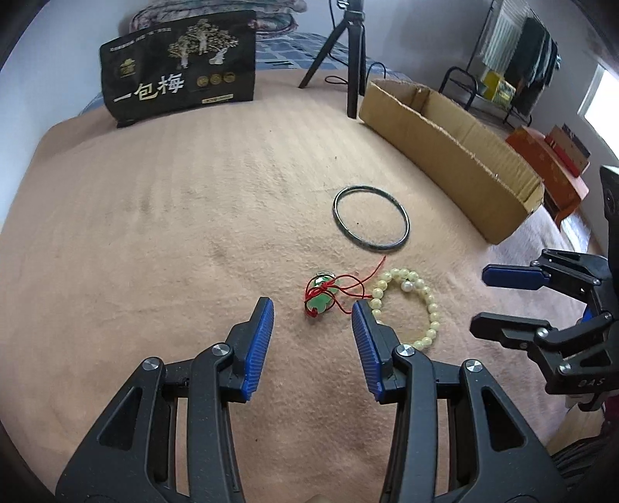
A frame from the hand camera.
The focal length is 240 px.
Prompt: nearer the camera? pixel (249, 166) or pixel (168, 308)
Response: pixel (168, 308)

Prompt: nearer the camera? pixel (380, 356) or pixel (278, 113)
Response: pixel (380, 356)

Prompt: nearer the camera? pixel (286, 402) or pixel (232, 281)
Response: pixel (286, 402)

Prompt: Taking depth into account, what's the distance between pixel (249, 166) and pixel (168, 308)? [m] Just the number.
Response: 0.147

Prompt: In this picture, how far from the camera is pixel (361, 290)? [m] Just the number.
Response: 0.161

